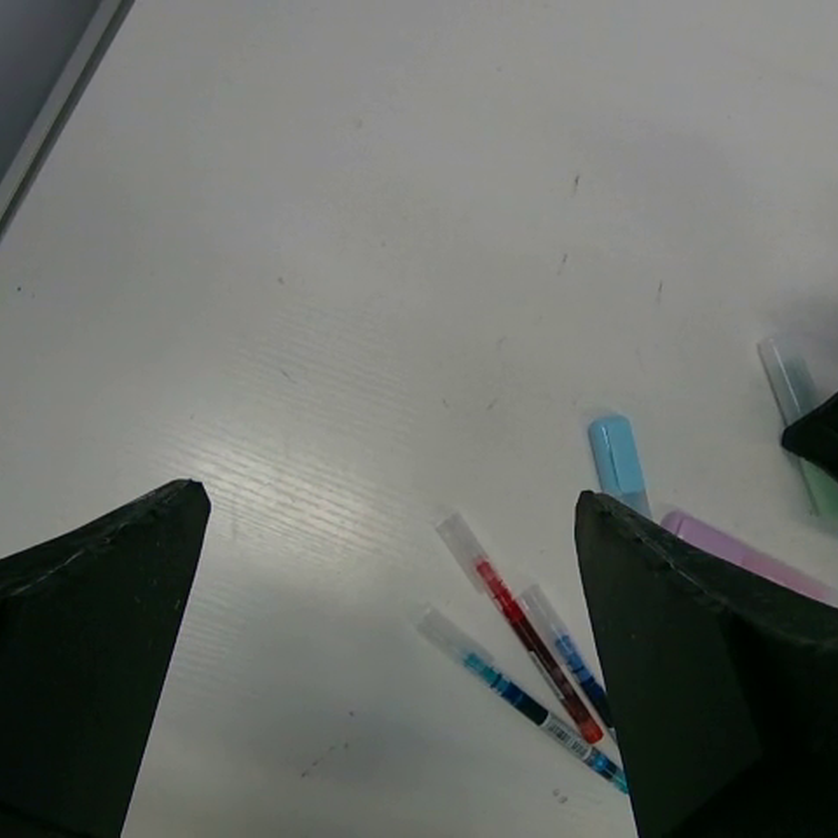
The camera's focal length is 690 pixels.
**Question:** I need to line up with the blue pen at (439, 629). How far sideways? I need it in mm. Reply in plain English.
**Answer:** Taken left-right from the claw, the blue pen at (439, 629) is located 19 millimeters right.

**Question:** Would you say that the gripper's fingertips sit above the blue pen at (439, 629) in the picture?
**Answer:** Yes.

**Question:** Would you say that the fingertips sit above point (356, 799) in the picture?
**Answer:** Yes.

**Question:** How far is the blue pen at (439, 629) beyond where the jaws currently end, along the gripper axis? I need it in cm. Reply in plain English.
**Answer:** Projected onto the approach axis, the distance from the fingertips to the blue pen at (439, 629) comes to 6.5 centimeters.

